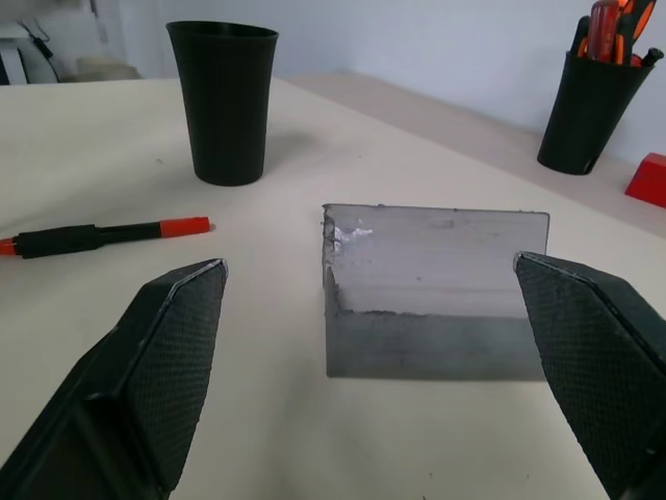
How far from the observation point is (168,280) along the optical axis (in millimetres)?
77

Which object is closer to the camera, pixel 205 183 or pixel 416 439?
pixel 416 439

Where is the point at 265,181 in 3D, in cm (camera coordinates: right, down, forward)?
(-5.4, -5.9, 35.6)

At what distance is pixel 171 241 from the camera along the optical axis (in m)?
0.268

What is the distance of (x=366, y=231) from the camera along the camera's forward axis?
0.265 m

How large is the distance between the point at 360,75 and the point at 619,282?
30.57 inches

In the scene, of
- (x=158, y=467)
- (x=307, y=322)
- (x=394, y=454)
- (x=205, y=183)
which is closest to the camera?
(x=158, y=467)

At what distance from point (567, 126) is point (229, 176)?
1.173 feet

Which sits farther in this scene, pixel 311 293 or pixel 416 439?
pixel 311 293

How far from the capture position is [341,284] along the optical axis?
0.241 m

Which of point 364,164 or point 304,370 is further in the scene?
point 364,164

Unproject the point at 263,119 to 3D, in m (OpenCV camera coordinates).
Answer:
(-0.053, -0.108, 0.341)

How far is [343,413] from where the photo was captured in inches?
6.77

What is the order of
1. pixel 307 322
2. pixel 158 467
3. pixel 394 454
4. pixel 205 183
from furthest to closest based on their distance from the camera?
pixel 205 183 → pixel 307 322 → pixel 394 454 → pixel 158 467

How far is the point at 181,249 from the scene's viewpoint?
263mm

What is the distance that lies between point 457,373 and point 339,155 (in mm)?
281

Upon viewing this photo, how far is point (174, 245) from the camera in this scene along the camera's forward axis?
0.265 metres

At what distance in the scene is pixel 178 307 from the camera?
72 mm

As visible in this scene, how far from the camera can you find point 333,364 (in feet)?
0.618

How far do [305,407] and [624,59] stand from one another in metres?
0.445

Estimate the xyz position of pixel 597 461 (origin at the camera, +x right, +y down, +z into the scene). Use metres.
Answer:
(0.046, 0.036, 0.069)

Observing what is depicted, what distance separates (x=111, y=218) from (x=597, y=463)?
0.298m

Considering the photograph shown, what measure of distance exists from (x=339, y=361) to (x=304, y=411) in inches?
1.11
